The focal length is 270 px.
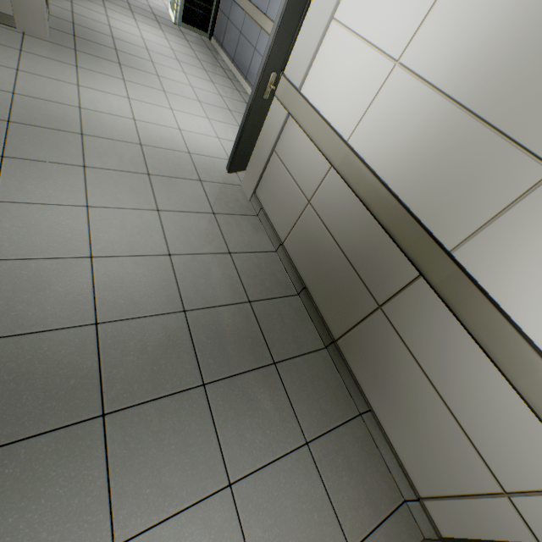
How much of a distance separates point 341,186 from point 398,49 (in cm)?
79

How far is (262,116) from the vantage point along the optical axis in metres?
2.78

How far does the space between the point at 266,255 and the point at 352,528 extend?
1922mm

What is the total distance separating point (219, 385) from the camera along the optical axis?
5.31 ft

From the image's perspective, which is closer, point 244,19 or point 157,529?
point 157,529

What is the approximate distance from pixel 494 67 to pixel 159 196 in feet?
7.67

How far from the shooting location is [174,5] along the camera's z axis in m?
6.26

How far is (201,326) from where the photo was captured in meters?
1.81

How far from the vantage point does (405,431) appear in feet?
5.35

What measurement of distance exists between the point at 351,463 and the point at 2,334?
2.03 m

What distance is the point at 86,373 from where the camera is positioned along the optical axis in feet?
4.55

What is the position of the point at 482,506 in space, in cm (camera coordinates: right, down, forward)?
(103, 115, 132)

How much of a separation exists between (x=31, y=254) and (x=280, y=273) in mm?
1743

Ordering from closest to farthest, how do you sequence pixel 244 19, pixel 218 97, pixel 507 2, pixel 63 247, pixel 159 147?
pixel 507 2 < pixel 63 247 < pixel 159 147 < pixel 218 97 < pixel 244 19

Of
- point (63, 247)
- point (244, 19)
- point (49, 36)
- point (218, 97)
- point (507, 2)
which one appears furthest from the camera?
point (244, 19)

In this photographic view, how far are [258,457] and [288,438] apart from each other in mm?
212

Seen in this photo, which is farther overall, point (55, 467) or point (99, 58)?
point (99, 58)

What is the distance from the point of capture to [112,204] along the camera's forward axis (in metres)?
2.15

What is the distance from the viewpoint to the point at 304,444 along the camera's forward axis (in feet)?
5.27

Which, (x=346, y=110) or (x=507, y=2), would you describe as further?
(x=346, y=110)

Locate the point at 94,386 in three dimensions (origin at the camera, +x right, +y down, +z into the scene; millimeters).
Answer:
(-890, 583, 1366)

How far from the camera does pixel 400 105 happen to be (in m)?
1.53

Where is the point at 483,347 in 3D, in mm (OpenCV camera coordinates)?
(962, 347, 1229)
